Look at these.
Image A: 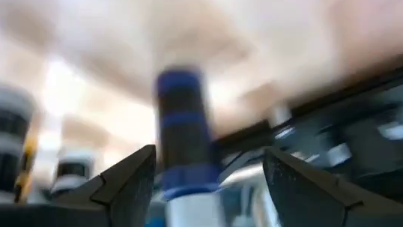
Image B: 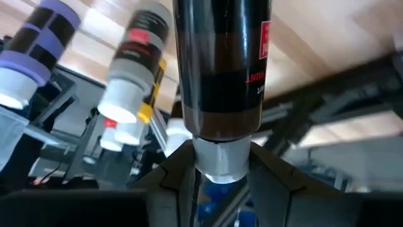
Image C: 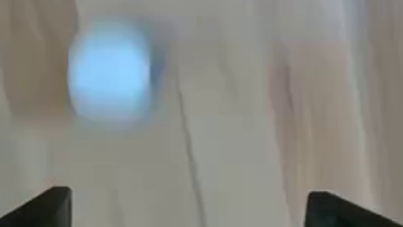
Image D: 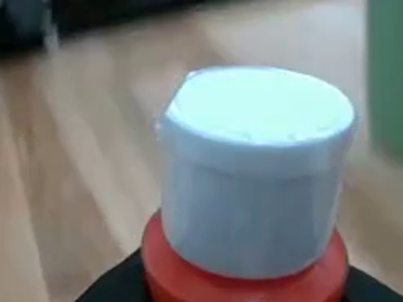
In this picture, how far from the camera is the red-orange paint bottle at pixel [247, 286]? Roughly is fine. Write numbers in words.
eight centimetres
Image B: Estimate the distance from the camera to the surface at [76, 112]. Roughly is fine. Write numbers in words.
two hundred sixteen centimetres
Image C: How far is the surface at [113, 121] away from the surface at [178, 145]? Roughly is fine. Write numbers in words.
four centimetres
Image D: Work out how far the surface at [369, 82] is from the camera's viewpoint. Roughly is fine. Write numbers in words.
twenty-eight centimetres
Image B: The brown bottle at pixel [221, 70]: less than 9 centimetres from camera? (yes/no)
yes
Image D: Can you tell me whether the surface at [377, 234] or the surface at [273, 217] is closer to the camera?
the surface at [273, 217]
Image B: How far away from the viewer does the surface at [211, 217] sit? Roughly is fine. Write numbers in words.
twenty-seven centimetres
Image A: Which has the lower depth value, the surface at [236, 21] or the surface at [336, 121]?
the surface at [236, 21]
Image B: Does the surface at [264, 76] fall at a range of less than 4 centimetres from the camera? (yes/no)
no
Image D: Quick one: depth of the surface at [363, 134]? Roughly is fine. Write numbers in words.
thirty-one centimetres
